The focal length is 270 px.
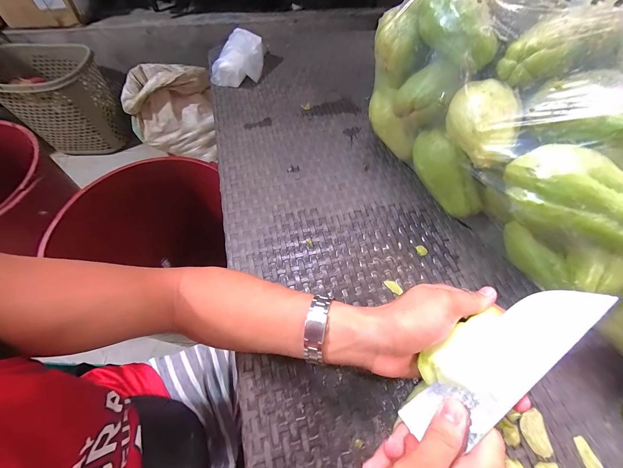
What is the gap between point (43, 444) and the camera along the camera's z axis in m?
0.18

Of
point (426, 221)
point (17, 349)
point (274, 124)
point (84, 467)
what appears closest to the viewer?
point (17, 349)

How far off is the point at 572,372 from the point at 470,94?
1.132 feet

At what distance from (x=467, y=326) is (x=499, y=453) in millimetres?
87

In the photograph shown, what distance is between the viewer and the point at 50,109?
1107 mm

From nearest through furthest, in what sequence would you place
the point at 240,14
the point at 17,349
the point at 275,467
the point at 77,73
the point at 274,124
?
the point at 17,349 → the point at 275,467 → the point at 274,124 → the point at 77,73 → the point at 240,14

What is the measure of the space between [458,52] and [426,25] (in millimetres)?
56

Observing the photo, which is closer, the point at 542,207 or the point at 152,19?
the point at 542,207

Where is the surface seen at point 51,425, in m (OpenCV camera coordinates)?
(-0.184, 0.136, 0.190)

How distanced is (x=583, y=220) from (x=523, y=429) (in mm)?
229

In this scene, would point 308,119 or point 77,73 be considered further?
point 77,73

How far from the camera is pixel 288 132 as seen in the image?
518 mm

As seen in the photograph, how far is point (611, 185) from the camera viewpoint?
0.794 ft

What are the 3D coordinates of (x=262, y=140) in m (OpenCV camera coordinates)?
(-0.092, -0.176, 0.507)

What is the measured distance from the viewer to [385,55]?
367 mm

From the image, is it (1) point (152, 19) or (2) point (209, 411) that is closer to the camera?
(2) point (209, 411)

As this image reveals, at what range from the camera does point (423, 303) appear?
0.748 feet

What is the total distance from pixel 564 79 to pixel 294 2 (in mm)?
1358

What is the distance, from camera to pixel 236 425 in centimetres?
45.0

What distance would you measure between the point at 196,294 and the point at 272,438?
173 millimetres

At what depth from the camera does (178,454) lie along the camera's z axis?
36.8 cm

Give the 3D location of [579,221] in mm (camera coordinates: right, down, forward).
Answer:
(256, -12, 256)

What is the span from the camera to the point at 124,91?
114.9 cm
